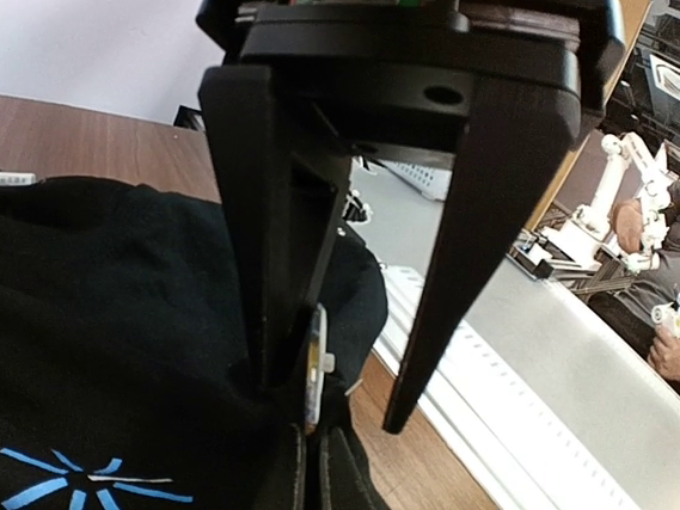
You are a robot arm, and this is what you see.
<question>Does reaching the white tag mean moving the hand left or right?</question>
<answer>Left</answer>
<question>Is the shirt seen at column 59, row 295 leftwards compared to the claw? Return a boolean.</question>
<answer>True</answer>
<question>I need the approach-axis distance from the fingertips to the white tag. (Unit: metres) A rough figure will do.</question>
<answer>0.12 meters</answer>
<question>what's the forward distance to the shirt from the fingertips along the approach axis
(Unit: metres) A rough figure will do.</question>
<answer>0.07 meters</answer>
<question>How far must the jaws travel forward to reach the level of the brooch? (Unit: metres) A rough figure will do.</question>
<answer>0.01 meters</answer>
<question>You're looking through the wrist camera. How would you move to aim straight at the brooch? (Unit: metres) A rough figure will do.</question>
<answer>0.00 meters to the right and 0.02 meters up</answer>
